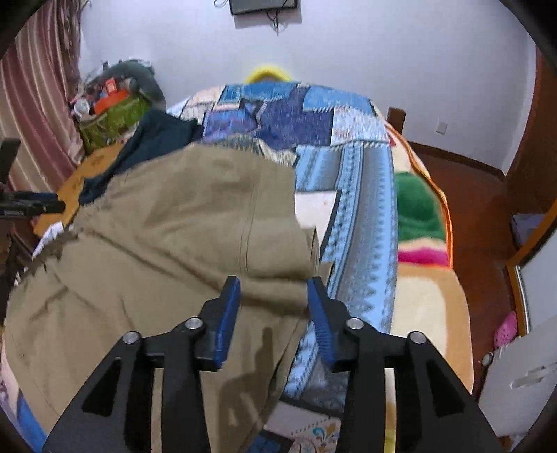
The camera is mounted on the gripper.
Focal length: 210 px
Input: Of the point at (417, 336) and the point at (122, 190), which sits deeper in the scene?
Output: point at (122, 190)
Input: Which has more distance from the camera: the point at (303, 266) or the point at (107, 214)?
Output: point at (107, 214)
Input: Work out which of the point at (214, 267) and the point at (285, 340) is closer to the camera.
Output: point at (285, 340)
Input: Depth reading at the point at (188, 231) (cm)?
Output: 22.0
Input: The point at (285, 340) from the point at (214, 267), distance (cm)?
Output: 9.2
